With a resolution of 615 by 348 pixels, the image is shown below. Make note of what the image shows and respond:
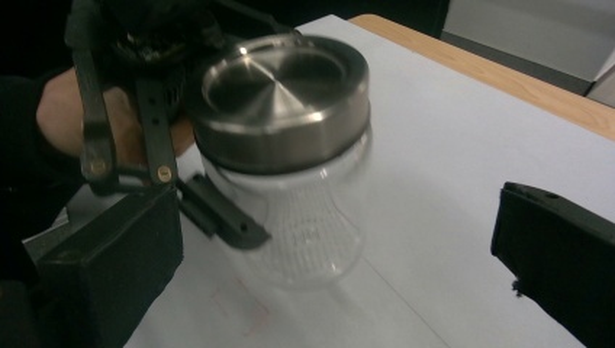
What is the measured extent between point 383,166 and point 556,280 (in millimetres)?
264

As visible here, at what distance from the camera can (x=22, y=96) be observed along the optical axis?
19.0 centimetres

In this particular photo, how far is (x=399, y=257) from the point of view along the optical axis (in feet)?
0.855

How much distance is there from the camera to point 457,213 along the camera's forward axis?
287 mm

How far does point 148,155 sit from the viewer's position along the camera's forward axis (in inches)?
4.74

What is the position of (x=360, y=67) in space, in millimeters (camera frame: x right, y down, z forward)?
(21, -42, 123)

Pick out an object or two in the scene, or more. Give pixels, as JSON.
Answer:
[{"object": "round brushed-metal lid", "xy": [286, 158]}]

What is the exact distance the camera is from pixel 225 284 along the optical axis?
252 millimetres

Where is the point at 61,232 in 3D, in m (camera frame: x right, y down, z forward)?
(-0.230, 0.055, 0.293)

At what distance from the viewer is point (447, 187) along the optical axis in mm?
309

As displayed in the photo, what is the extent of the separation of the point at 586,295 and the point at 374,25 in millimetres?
613

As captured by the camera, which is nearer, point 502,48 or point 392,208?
point 392,208

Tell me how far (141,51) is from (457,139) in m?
0.327

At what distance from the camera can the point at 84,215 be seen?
0.307 m

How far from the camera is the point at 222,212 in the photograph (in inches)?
4.75

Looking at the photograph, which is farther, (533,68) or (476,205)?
(533,68)

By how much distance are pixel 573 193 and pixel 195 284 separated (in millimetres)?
351

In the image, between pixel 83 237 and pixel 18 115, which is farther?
pixel 18 115
